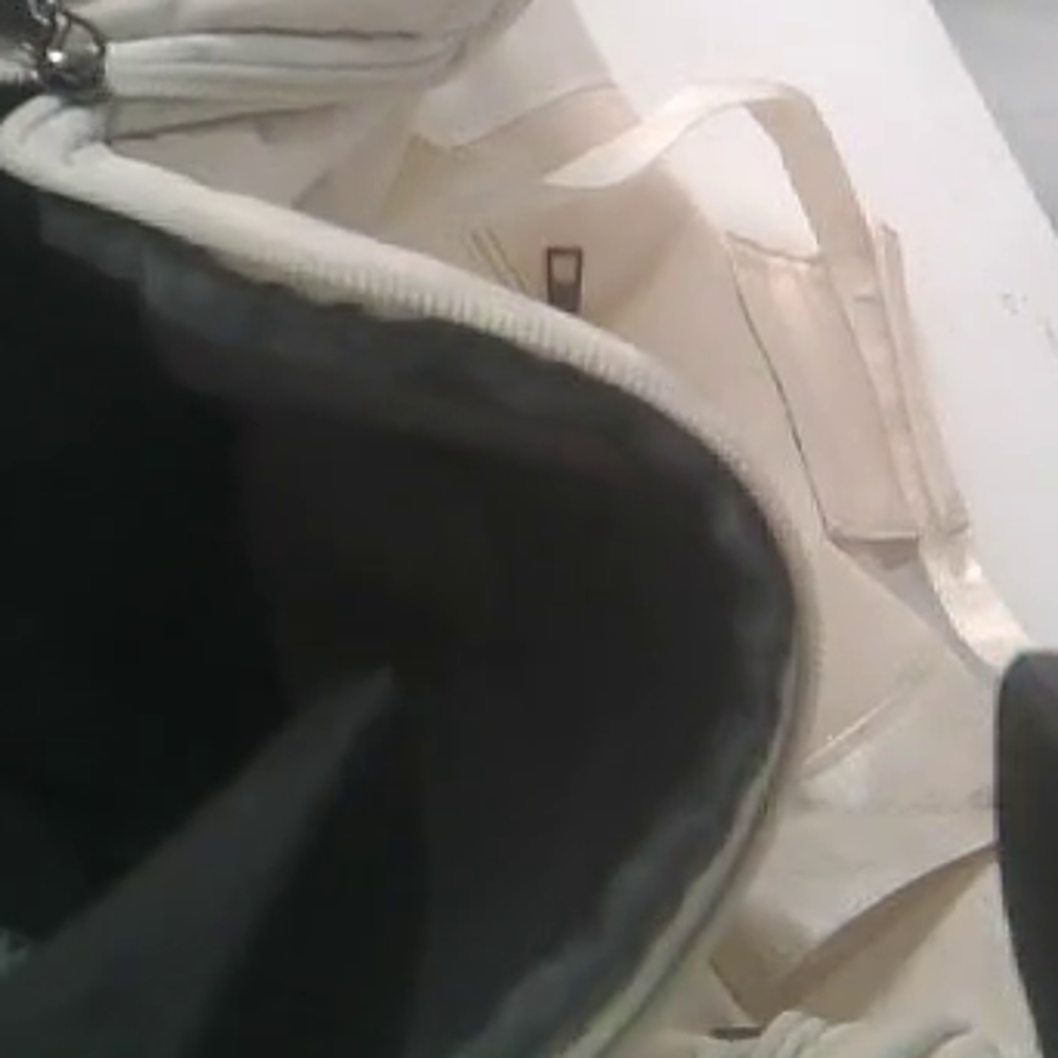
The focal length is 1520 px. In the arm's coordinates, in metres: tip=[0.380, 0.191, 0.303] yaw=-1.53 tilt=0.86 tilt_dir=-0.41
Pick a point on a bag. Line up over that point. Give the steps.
Bag: pixel (255, 645)
Spot straight below the gripper: (91, 940)
Error right in the picture ≈ 0.020 m
Error up in the picture ≈ 0.063 m
Picture right, in the arm's axes = (cos(yaw), sin(yaw)) = (cos(-1.53), sin(-1.53)) = (0.041, -0.999)
Picture up, in the arm's axes = (-sin(yaw), cos(yaw)) = (0.999, 0.041)
Move = error right · picture right + error up · picture up = 0.020 · (0.041, -0.999) + 0.063 · (0.999, 0.041) = (0.064, -0.017) m
New position = tip + move = (0.380, 0.191) + (0.064, -0.017) = (0.444, 0.174) m
Length of the move = √(0.064² + (-0.017)²) = 0.066 m
Already lined up (within 0.02 m)? 0.066 ≥ 0.02, so no
